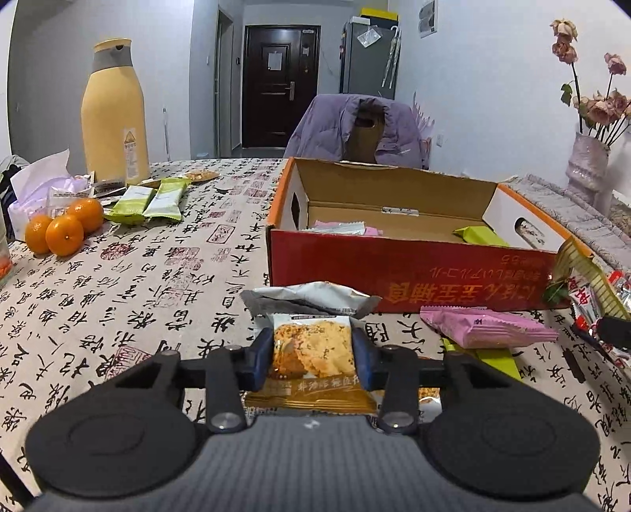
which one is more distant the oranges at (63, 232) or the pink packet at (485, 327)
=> The farther one is the oranges.
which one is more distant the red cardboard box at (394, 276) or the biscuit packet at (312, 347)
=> The farther one is the red cardboard box.
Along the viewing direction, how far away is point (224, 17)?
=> 263.5 cm.
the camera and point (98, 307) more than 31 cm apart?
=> No.
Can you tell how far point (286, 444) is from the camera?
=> It's about 5.1 cm away.
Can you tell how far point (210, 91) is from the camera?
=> About 277.9 cm.
